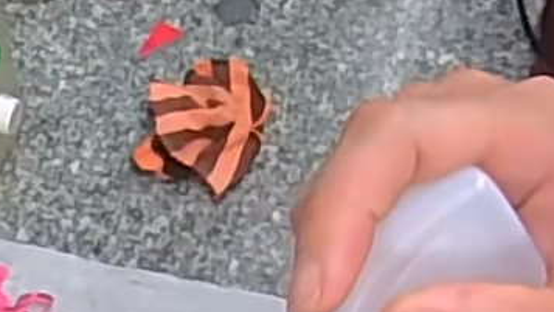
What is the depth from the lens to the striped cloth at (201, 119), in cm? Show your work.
Edge pixels: (244, 60), (205, 190)
Real span parallel to the image plane ≈ 9.8 cm
Span in the image = sqrt((244 - 205)^2 + (190 - 60)^2) = 136 px
Focal length ≈ 1000 px
Depth = focal length * real span / span in the image = 1000 * 9.8 / 136 = 72.1 cm
